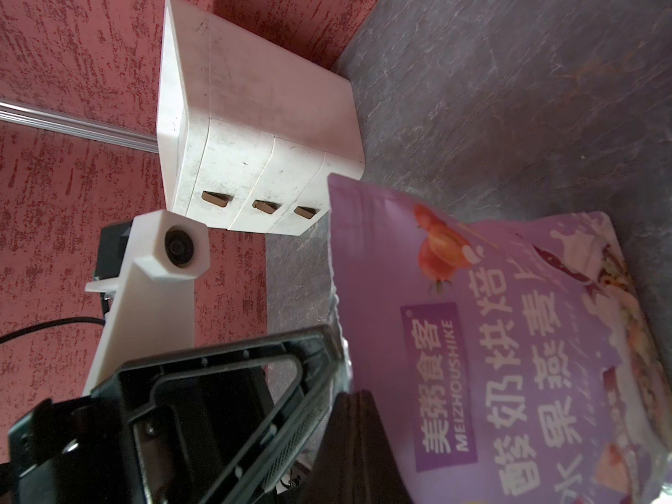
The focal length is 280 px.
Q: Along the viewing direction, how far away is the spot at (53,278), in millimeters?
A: 644 mm.
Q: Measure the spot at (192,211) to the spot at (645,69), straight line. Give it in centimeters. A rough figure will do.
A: 54 cm.
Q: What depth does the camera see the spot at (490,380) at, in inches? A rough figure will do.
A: 4 in.
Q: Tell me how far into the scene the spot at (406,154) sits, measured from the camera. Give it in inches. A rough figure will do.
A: 15 in.
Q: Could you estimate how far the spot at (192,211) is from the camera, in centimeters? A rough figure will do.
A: 48 cm.
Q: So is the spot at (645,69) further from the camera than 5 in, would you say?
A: Yes.
